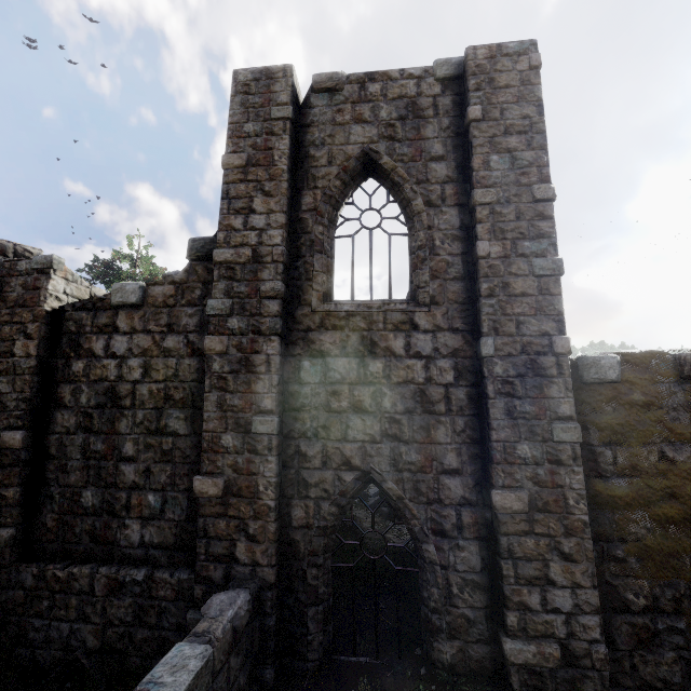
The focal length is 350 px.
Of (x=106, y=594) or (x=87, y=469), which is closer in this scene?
(x=106, y=594)

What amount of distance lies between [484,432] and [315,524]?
3136mm

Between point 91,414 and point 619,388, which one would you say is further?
point 91,414

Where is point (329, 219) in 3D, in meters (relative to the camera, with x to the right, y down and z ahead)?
(-0.31, -2.49, 6.85)

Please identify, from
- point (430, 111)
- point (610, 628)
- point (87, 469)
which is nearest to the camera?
point (610, 628)

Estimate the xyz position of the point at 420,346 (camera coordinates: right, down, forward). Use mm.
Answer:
(1304, 9, 6004)

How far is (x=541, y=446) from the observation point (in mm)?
5246

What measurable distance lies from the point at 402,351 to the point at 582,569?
160 inches

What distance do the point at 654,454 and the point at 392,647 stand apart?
524 centimetres

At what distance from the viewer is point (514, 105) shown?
6.28 metres

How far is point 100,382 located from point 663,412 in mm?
9702

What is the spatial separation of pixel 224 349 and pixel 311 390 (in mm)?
1668

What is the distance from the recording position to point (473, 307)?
6.04 metres

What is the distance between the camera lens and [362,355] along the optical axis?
19.9 feet

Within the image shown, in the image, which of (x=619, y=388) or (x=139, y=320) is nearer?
(x=619, y=388)

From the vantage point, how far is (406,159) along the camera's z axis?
6.67 metres

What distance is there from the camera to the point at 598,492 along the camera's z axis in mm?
5340

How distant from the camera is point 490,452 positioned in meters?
5.35

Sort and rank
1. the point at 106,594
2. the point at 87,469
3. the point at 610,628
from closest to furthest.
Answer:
the point at 610,628 → the point at 106,594 → the point at 87,469

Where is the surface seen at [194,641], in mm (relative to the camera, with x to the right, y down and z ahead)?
(-1728, 3399, 3963)

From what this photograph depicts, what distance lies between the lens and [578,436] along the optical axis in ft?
17.0

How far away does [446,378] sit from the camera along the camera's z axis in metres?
5.86

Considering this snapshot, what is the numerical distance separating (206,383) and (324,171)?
4.63 meters
